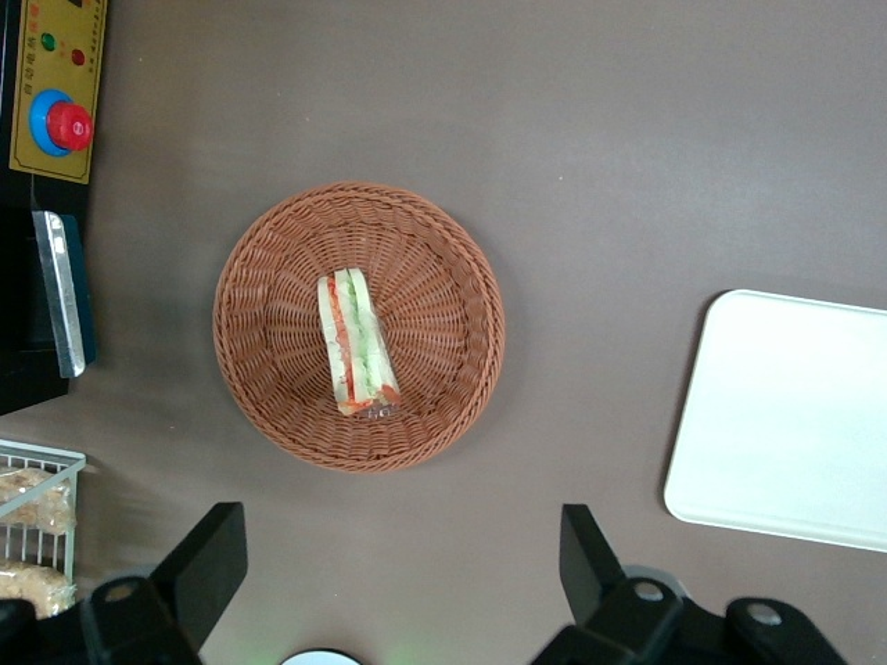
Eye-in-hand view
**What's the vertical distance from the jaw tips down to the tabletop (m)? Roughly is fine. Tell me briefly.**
I'd estimate 0.42 metres.

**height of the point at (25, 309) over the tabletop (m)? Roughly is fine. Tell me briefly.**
Its height is 0.09 metres.

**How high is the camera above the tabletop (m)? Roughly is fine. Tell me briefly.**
It's 0.57 metres up.

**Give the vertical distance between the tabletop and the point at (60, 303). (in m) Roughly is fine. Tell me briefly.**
It's 0.11 metres up.

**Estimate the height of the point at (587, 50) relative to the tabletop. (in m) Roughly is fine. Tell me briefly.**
It's 0.00 metres up.

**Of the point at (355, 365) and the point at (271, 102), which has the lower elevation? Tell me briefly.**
It's the point at (271, 102).

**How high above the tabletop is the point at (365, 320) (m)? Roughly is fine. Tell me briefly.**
Its height is 0.07 metres.

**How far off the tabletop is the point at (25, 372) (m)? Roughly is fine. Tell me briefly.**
Its height is 0.10 metres.

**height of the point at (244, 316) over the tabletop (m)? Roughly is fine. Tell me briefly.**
It's 0.03 metres up.

